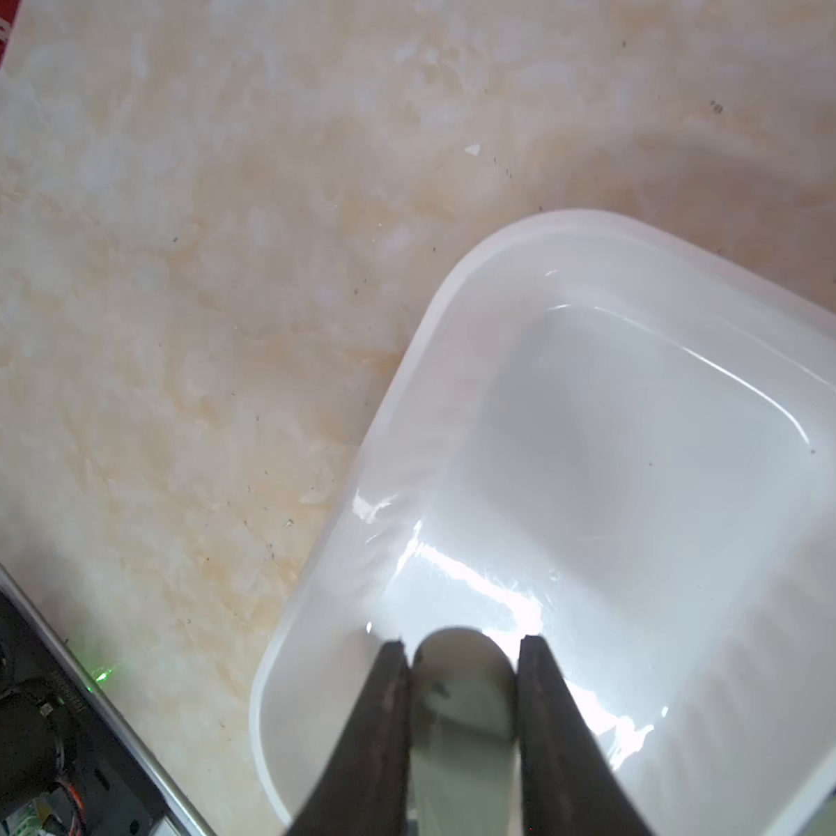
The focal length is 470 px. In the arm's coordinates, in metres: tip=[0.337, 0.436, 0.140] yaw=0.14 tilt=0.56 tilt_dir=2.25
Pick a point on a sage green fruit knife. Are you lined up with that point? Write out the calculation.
Sage green fruit knife: pixel (462, 698)
Where the gripper would land: (458, 679)
Offset right in the picture ~ 0.004 m
Offset up in the picture ~ 0.002 m
Picture right, in the arm's axes = (cos(yaw), sin(yaw)) = (cos(0.14), sin(0.14)) = (0.990, 0.140)
Picture up, in the arm's axes = (-sin(yaw), cos(yaw)) = (-0.140, 0.990)
Move = offset right * picture right + offset up * picture up = 0.004 * (0.990, 0.140) + 0.002 * (-0.140, 0.990) = (0.004, 0.003) m
Goal = tip + move = (0.337, 0.436) + (0.004, 0.003) = (0.341, 0.439) m
Distance to move = sqrt(0.004**2 + 0.003**2) = 0.005 m
Lined up (within 0.02 m)? 0.005 < 0.02, so yes
